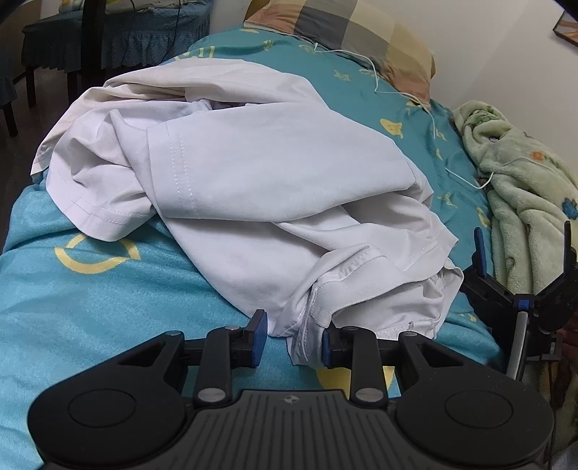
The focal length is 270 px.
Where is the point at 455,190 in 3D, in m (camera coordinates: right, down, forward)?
(0.335, -0.126, 0.465)

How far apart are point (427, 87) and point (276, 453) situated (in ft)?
3.783

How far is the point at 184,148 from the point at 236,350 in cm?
11.8

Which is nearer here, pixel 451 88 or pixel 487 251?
pixel 487 251

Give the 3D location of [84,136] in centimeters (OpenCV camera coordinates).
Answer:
(-16.1, -9.1, 14.9)

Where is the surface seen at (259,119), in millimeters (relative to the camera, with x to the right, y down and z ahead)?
(-21, -88, 162)

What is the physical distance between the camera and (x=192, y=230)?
6.06 inches

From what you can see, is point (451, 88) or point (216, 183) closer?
point (216, 183)

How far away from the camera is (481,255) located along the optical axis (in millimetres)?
236

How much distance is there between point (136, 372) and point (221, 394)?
0.087 feet

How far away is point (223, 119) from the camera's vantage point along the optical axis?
15.4 cm

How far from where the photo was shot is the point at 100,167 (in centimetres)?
15.4

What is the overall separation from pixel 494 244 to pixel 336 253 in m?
0.441

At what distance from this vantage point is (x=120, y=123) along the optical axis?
0.148 m

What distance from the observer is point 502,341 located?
240 millimetres

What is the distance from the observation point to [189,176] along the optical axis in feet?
0.465

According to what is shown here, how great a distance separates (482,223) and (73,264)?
623mm

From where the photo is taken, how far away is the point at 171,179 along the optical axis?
0.457 ft

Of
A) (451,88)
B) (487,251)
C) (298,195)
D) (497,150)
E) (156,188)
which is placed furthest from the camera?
(451,88)

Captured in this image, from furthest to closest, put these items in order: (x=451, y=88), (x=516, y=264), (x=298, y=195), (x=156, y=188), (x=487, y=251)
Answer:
(x=451, y=88) → (x=487, y=251) → (x=516, y=264) → (x=298, y=195) → (x=156, y=188)

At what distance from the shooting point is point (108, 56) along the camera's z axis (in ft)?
1.930

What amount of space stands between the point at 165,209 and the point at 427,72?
3.765 feet

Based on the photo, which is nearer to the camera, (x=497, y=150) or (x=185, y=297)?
(x=185, y=297)
